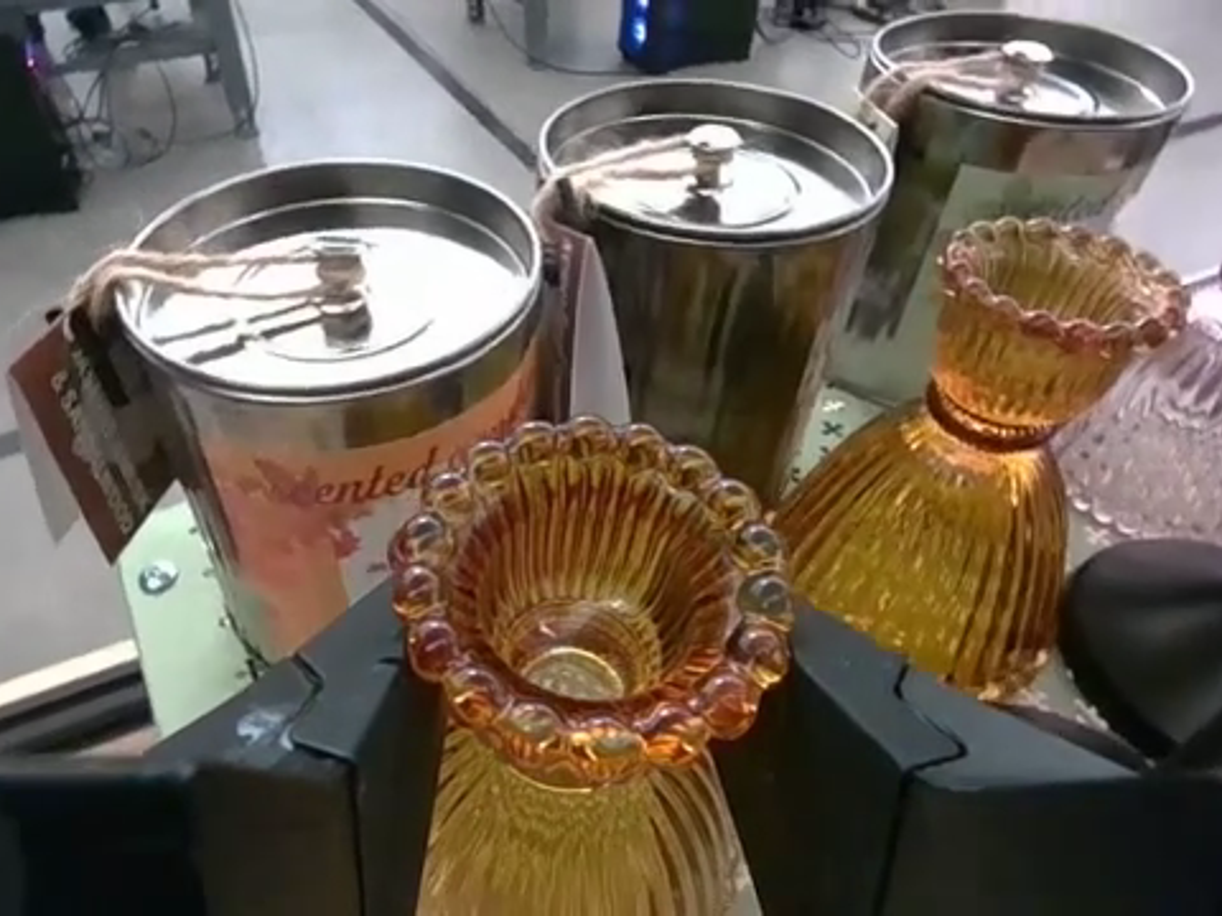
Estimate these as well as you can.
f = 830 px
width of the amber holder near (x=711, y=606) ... 3.9 centimeters
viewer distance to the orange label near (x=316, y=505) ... 13.9 centimeters
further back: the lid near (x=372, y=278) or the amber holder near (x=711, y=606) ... the lid
